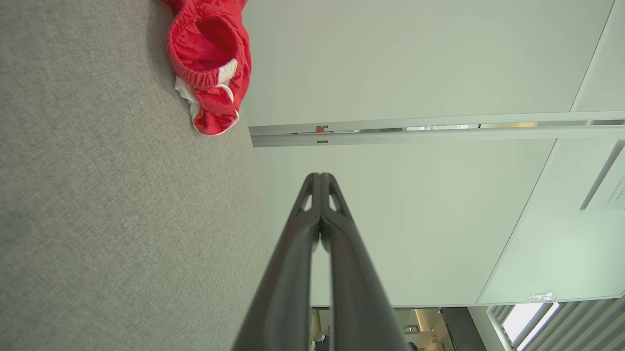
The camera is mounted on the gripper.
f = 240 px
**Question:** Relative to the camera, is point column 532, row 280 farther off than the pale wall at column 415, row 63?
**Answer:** yes

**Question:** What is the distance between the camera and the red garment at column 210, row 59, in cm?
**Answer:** 22

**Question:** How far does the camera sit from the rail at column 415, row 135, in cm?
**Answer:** 75

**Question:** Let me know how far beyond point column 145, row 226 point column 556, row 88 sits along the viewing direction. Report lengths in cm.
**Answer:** 46

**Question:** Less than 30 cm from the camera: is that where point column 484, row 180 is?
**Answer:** no

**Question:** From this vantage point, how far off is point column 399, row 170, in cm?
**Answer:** 81

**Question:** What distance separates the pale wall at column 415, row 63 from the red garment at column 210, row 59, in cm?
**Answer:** 58

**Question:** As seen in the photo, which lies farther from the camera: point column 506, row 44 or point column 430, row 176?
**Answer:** point column 430, row 176

